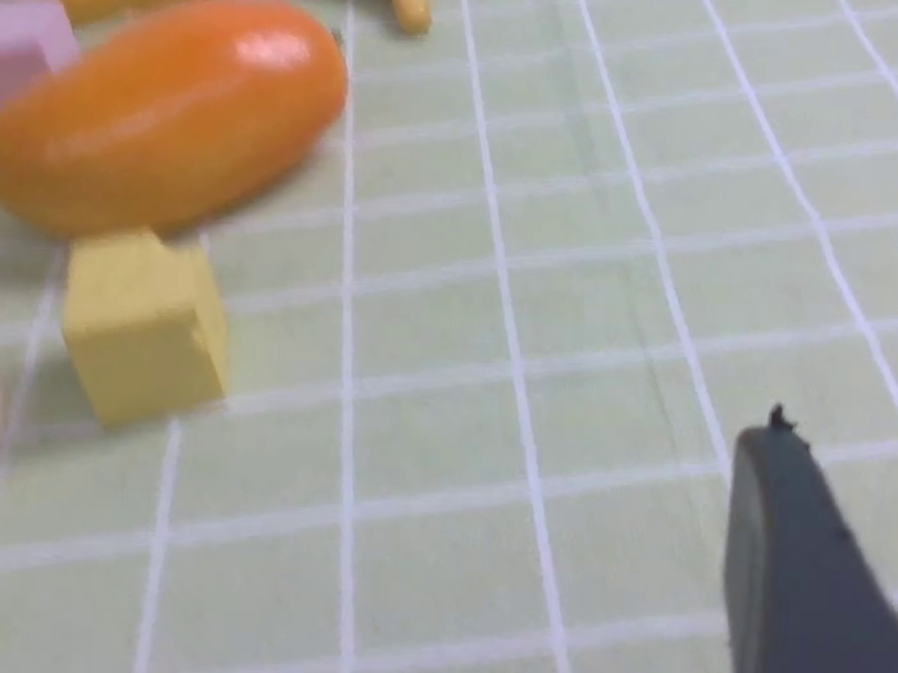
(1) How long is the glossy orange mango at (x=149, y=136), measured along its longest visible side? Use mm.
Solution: 117
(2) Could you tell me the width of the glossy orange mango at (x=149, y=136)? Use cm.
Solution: 6.7
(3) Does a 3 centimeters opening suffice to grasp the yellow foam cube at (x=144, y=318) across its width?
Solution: no
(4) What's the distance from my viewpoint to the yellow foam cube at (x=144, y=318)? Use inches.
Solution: 12.1
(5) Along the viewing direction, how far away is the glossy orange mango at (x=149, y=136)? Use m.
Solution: 0.365
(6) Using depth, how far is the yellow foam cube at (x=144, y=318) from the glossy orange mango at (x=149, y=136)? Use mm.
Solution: 79
